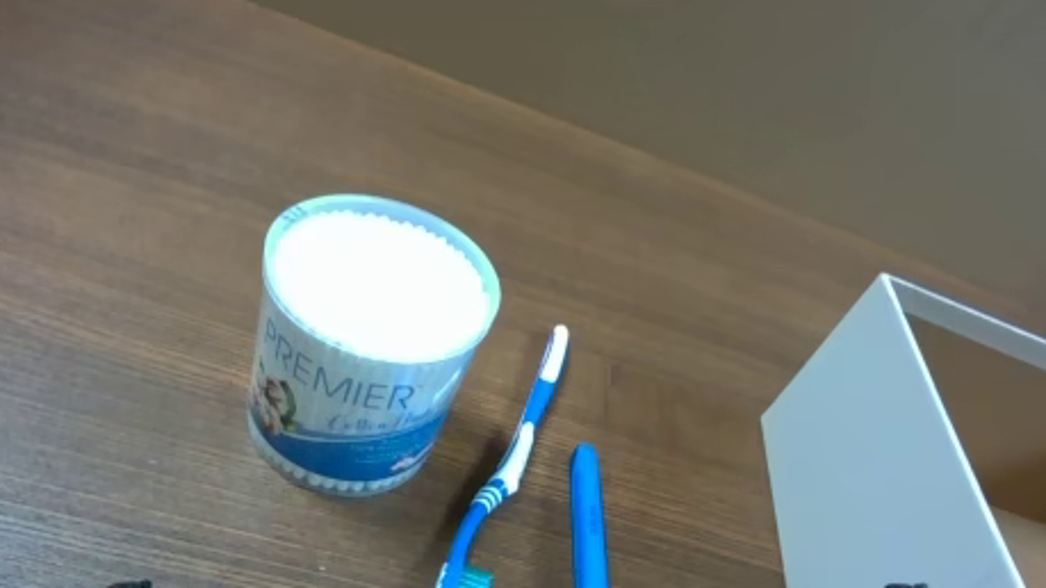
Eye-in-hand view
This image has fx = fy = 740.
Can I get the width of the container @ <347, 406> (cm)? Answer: About 6.7 centimeters
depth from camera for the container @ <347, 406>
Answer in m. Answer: About 0.239 meters
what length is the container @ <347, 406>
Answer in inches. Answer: About 4.2 inches
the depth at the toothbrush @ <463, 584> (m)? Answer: About 0.254 meters
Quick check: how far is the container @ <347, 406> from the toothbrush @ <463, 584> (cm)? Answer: About 7.4 centimeters
